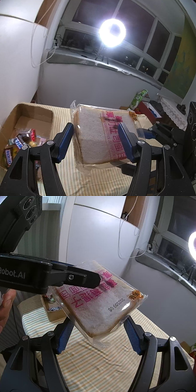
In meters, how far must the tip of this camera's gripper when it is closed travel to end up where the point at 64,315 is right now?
0.211

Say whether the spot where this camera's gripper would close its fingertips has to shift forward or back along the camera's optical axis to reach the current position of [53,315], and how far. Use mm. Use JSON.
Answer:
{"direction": "forward", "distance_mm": 140}

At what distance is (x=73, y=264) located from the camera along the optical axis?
0.428 m

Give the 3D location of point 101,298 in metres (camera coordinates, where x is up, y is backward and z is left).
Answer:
(-0.004, -0.105, -0.004)

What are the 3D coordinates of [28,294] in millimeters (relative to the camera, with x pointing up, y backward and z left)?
(-7, -465, 436)

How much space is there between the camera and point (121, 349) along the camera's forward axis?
262 mm

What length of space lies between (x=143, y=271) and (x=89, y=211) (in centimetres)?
64.6

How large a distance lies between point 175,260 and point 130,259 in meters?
0.901

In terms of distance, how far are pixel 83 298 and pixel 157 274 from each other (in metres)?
0.762

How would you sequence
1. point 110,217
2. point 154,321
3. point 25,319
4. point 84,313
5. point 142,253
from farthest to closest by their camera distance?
1. point 154,321
2. point 142,253
3. point 110,217
4. point 25,319
5. point 84,313

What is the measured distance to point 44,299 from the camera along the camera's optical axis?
342 millimetres

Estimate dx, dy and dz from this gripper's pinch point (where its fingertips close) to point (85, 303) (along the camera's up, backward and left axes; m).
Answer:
(0.022, 0.029, 0.014)

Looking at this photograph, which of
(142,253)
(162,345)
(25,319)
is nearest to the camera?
(162,345)

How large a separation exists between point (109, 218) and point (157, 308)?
0.820 metres

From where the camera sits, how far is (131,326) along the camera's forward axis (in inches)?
3.53

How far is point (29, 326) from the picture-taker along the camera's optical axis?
243mm

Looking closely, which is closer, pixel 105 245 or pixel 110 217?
pixel 110 217

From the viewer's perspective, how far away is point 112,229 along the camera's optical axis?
1.430 ft

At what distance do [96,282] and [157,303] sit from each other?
828 millimetres

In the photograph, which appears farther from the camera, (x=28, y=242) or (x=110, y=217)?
(x=110, y=217)

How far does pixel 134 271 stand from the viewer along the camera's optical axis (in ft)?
2.640

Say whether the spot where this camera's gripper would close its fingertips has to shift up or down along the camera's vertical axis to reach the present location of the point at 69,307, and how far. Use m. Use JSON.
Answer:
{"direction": "up", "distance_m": 0.018}

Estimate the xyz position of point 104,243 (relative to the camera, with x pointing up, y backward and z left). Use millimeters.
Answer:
(288, -472, -36)

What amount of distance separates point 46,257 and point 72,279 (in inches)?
18.27

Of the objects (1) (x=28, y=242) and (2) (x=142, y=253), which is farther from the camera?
(2) (x=142, y=253)

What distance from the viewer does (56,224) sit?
27.9 cm

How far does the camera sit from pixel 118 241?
540 mm
